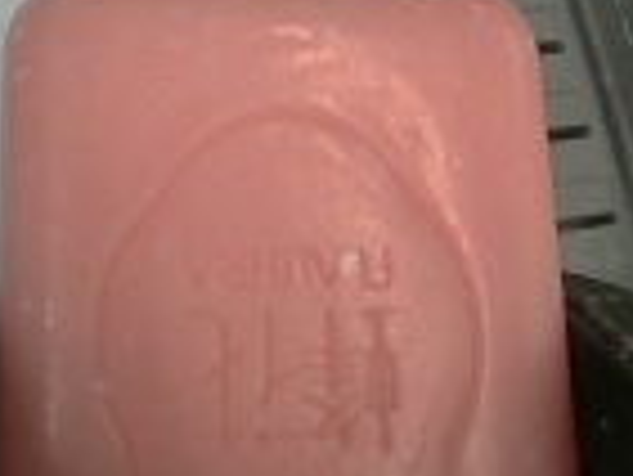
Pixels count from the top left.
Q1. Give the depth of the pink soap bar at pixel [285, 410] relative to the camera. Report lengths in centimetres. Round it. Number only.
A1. 8

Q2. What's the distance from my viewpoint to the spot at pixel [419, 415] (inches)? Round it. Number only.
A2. 3

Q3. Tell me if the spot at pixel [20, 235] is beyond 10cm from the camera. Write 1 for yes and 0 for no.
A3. 0

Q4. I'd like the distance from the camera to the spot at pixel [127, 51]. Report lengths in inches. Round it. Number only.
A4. 3

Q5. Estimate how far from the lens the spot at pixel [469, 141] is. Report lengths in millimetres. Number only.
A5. 87

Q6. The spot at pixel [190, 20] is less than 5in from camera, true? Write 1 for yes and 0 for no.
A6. 1

